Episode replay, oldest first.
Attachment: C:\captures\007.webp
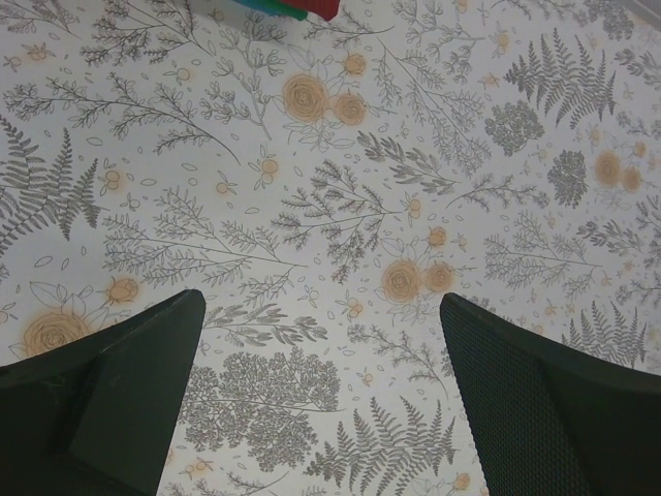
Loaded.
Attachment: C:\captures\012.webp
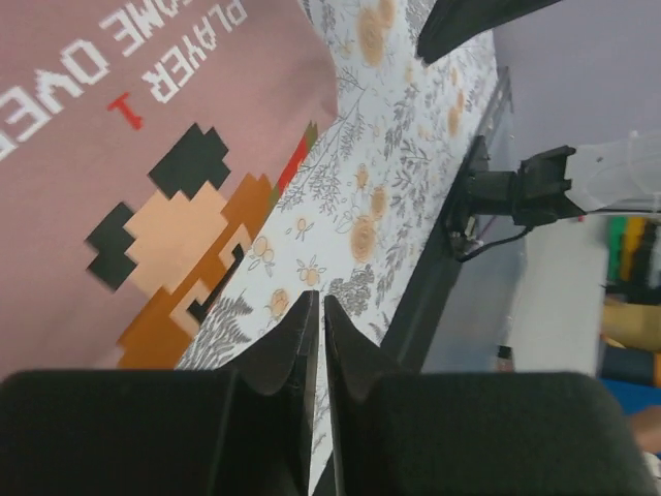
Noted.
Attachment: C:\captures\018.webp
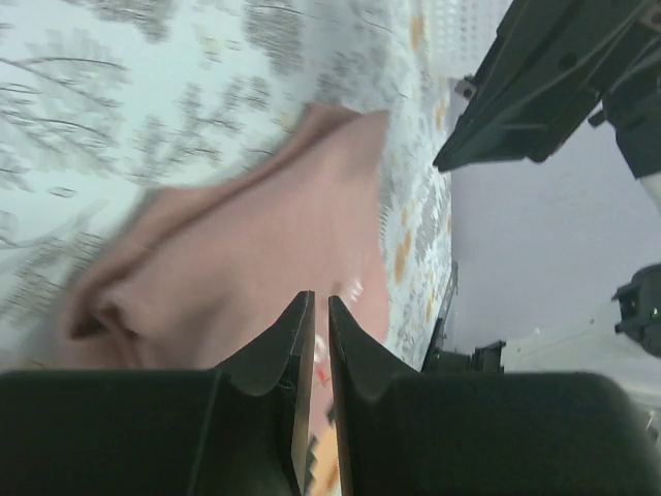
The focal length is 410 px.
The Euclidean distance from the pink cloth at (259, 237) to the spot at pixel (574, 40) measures 18.9 cm.
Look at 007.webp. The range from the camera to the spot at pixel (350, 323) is 36.0 cm.
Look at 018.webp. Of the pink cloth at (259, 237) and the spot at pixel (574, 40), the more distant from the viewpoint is the spot at pixel (574, 40).
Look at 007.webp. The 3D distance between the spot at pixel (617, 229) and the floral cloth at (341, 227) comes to 34.2 cm.
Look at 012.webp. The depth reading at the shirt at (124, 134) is 15.4 cm.
